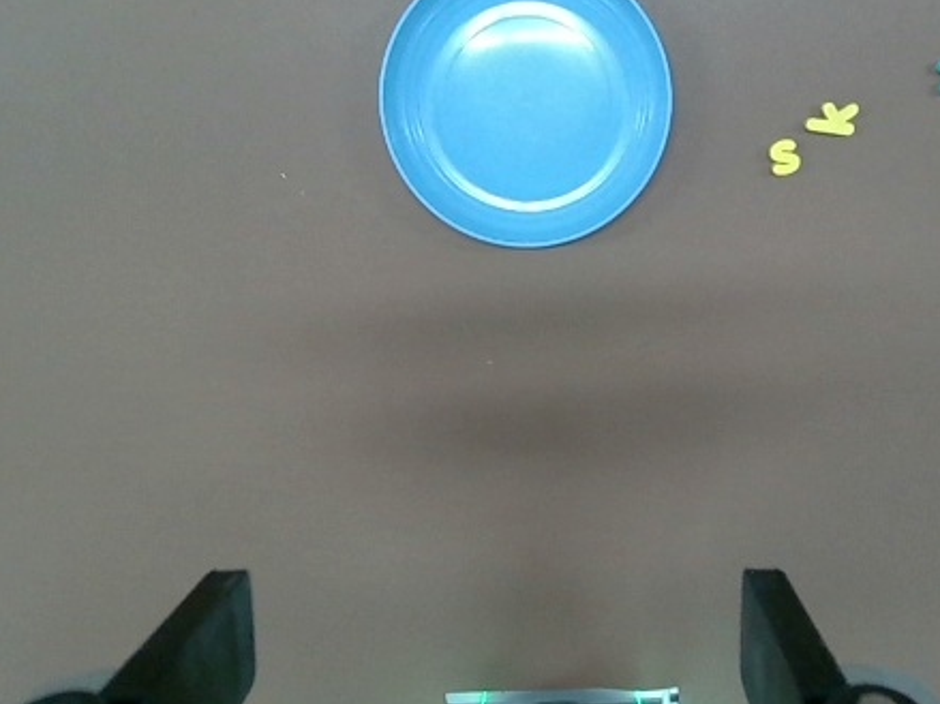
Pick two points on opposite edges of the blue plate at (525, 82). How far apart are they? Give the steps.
Real size ≈ 19.6 cm
Opposite edges: (382, 99), (671, 99)
Size in the image = 671 − 382 = 289 px
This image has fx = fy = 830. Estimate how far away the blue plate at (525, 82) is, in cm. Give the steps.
Distance = focal length × real size ÷ size in the image = 830 × 19.6 ÷ 289 = 56.3 cm
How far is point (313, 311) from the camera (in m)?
0.619
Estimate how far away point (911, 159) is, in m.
0.586
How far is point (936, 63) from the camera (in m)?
0.571
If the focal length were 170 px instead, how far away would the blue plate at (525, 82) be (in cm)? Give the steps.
Distance = focal length × real size ÷ size in the image = 170 × 19.6 ÷ 289 = 11.5 cm
